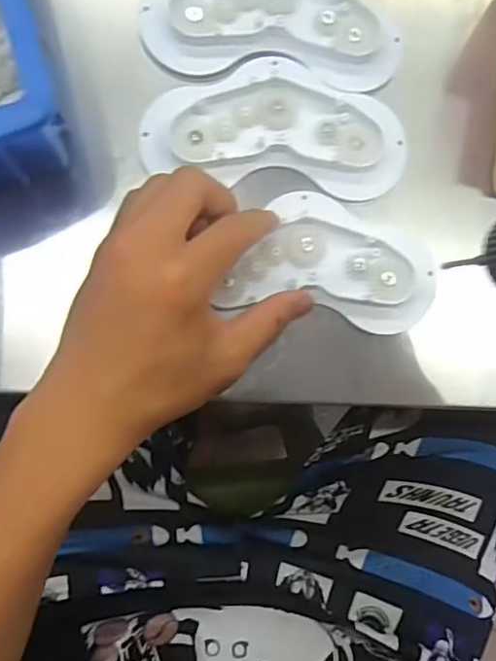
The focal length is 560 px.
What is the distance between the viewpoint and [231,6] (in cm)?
31.9

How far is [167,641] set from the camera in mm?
351

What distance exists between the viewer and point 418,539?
45.4cm

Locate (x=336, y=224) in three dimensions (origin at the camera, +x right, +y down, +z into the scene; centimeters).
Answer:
(5.0, -6.0, 31.0)

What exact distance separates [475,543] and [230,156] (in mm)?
368

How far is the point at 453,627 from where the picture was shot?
44.8 cm

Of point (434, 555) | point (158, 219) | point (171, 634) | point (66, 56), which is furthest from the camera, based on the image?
point (434, 555)

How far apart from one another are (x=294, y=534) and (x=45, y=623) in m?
0.197

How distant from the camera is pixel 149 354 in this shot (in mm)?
246

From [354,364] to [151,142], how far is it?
260 mm

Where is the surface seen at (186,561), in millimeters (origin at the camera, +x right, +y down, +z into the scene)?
(-48, 179, 435)

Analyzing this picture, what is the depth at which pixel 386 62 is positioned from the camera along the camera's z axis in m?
0.330

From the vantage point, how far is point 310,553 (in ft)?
1.504

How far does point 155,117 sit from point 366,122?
0.392ft

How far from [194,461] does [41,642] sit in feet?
1.462

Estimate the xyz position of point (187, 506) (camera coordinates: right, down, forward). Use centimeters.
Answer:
(-5.0, 14.6, 46.4)

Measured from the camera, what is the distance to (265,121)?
1.043 feet

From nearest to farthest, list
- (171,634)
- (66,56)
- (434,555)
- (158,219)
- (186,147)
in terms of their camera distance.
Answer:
(158,219) → (186,147) → (171,634) → (66,56) → (434,555)

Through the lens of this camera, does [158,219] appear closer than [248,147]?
Yes

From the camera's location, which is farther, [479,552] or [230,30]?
[479,552]

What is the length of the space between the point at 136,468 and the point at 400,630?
0.246 m

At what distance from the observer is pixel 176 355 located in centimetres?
24.7

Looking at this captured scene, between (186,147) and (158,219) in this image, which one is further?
(186,147)
